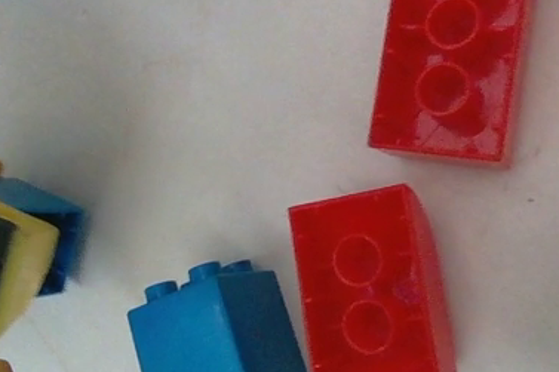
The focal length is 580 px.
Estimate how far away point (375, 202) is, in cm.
14.0
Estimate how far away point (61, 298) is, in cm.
21.5
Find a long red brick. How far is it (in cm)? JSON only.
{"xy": [457, 21], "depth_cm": 13.9}
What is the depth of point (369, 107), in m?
0.167
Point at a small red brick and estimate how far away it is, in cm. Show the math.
Pixel: (368, 289)
Edges: (303, 304), (444, 284)
Apparent span = √((444 − 303)² + (304 − 284)²) = 142 px
True span ≈ 3.6 cm
Distance = focal length × true span ÷ apparent span = 580 × 3.6 ÷ 142 = 14.7 cm
